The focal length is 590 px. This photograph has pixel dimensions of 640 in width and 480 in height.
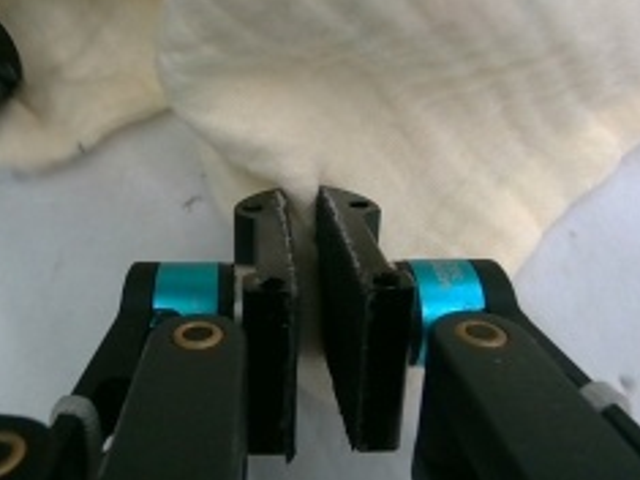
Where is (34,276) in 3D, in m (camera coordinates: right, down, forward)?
(-0.057, 0.007, 0.111)

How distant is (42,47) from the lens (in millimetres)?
121

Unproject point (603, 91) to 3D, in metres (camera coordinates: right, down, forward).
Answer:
(0.048, -0.026, 0.108)

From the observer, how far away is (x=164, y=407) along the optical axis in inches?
2.18

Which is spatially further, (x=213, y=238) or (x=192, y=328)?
(x=213, y=238)

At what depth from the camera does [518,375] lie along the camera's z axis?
6.4 cm

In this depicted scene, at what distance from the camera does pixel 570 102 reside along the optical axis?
0.107 metres

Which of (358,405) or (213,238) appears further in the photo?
(213,238)

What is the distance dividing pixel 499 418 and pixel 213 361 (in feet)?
0.092

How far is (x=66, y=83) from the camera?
0.123m

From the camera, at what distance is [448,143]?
10.4cm

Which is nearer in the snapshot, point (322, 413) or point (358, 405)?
point (358, 405)

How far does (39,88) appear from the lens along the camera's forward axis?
0.410ft

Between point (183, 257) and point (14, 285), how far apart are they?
35mm

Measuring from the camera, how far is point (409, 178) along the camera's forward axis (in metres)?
0.103

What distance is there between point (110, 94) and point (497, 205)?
8.2 cm

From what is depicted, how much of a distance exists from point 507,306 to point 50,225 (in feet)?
0.286
